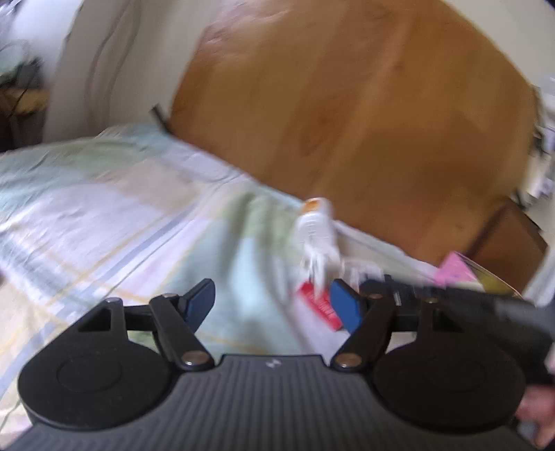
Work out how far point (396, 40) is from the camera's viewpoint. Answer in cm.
33.9
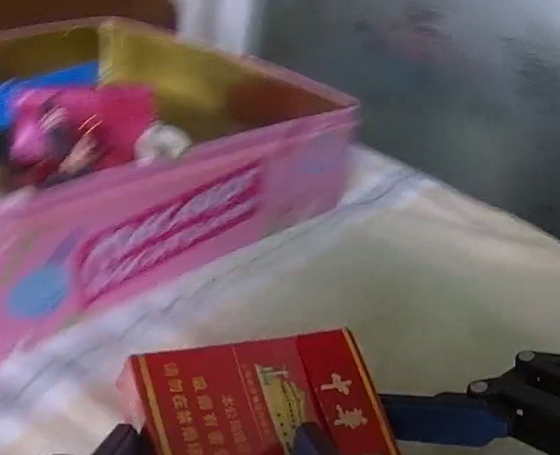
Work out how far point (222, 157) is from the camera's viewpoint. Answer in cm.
23.8
